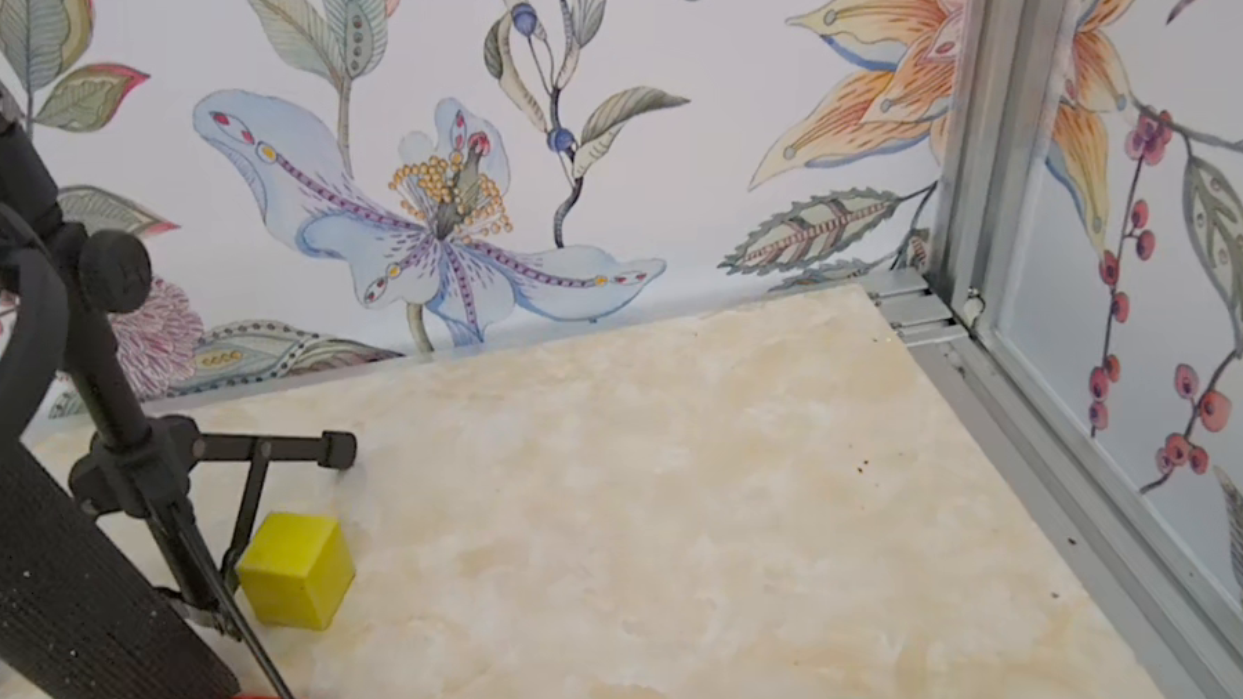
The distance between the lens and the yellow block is 341mm.
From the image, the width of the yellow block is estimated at 41mm.
